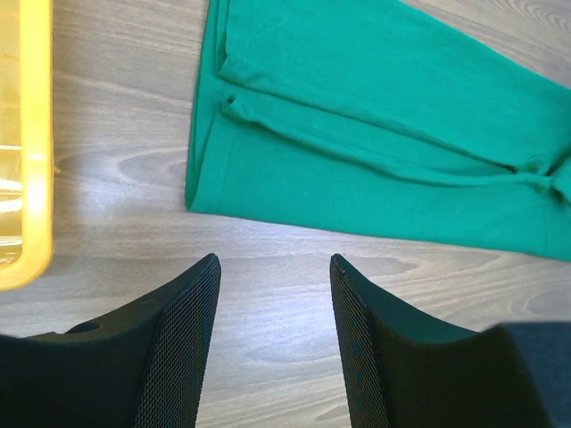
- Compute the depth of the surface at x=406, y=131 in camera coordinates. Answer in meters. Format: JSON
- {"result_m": 0.349}
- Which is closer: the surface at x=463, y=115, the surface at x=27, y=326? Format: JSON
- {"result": "surface at x=27, y=326"}
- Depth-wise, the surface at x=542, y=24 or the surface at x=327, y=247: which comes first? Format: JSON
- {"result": "surface at x=327, y=247"}
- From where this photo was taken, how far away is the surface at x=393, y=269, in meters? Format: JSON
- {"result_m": 0.352}
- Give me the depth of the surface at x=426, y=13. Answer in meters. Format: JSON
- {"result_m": 0.359}
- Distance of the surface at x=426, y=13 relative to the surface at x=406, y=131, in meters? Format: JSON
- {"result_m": 0.129}
